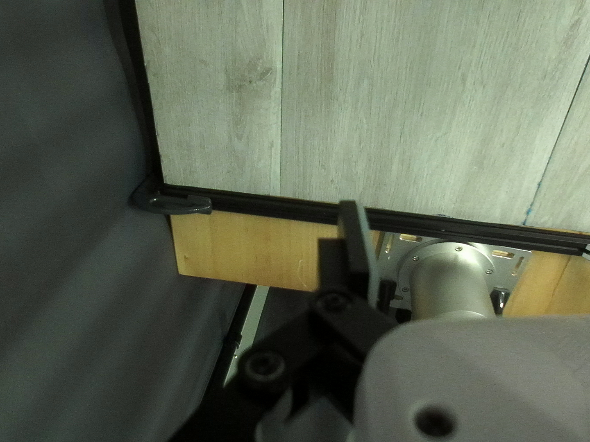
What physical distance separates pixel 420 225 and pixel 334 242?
443mm

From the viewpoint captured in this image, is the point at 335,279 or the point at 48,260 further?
the point at 48,260

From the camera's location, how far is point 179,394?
26.31 inches

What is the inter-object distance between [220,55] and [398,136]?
0.218 metres

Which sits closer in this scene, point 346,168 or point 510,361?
point 510,361

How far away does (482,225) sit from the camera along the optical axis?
0.548 m

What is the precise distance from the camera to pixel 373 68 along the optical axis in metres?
0.467

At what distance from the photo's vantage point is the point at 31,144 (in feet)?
1.355

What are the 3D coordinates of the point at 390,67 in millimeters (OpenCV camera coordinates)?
(101, -162, 464)

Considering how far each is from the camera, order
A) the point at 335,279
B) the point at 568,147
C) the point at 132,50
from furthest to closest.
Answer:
the point at 132,50, the point at 568,147, the point at 335,279

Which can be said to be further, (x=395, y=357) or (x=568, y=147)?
(x=568, y=147)

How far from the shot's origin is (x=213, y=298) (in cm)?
78.9

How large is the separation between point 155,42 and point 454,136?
0.348 meters

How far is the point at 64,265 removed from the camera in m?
0.453

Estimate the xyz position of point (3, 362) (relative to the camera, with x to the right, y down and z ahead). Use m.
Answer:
(-0.247, 0.120, 0.382)

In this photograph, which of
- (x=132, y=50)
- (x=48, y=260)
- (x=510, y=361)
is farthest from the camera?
(x=132, y=50)

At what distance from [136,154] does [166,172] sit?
44 mm

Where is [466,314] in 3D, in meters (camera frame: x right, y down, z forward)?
(0.184, 0.101, 0.468)

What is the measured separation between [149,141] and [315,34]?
0.255 m

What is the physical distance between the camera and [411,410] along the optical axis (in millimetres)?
68

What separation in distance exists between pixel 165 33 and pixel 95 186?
185 millimetres

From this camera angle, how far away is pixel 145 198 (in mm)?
572

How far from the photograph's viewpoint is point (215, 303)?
79.8 centimetres
